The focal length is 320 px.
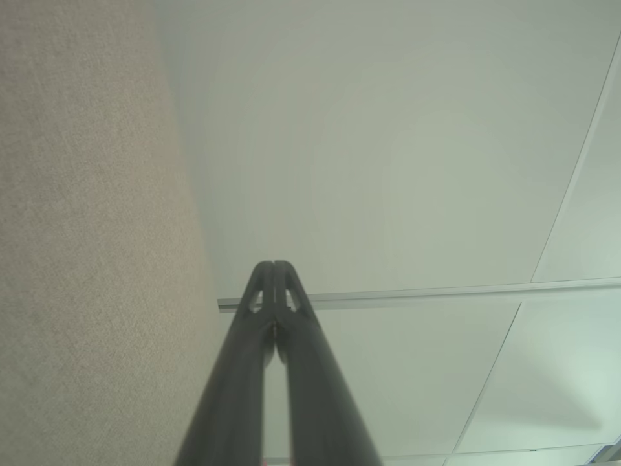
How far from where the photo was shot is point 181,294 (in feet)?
1.140

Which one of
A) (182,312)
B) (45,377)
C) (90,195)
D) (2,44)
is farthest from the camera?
(182,312)

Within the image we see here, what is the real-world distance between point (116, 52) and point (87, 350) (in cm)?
22.3

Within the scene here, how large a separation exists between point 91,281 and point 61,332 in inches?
1.43

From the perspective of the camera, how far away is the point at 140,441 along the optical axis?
9.98 inches

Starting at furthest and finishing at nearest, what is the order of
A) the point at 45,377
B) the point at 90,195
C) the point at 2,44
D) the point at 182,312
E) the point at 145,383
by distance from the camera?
the point at 182,312 → the point at 145,383 → the point at 90,195 → the point at 45,377 → the point at 2,44

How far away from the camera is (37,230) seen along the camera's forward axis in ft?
0.498

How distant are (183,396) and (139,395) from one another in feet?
0.334

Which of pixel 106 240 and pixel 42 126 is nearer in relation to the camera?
pixel 42 126

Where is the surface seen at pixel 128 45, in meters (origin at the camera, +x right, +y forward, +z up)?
(-0.154, 0.249, 0.159)

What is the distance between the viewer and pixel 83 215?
0.614ft

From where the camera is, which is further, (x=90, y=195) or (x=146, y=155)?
(x=146, y=155)

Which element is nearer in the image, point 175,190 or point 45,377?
point 45,377

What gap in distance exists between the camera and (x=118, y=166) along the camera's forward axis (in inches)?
8.98

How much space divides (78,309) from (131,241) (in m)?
0.073

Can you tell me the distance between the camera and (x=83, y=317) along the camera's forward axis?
0.617 ft

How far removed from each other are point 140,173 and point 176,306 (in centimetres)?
14.7

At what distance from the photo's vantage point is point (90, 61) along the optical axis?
0.646ft

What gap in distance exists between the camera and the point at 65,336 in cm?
17.2

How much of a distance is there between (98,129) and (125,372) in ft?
0.598

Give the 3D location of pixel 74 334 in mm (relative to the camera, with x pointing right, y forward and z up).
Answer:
(-144, 180, -62)

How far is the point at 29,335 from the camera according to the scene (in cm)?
14.8

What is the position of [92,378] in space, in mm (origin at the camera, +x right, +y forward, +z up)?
(-144, 197, -97)
